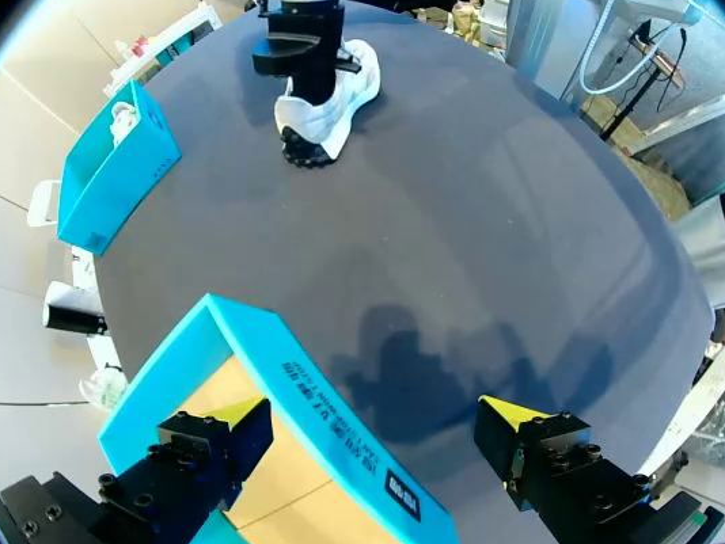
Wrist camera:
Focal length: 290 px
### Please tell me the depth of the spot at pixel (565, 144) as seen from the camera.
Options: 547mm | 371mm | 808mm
371mm

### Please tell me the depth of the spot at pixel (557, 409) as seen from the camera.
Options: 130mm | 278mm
278mm

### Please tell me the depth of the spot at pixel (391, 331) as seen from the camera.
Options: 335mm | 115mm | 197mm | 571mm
335mm

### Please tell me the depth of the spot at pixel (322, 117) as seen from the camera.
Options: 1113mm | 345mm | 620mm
345mm

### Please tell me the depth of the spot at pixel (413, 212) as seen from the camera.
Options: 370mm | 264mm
370mm

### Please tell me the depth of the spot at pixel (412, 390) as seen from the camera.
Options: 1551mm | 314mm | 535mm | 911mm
314mm

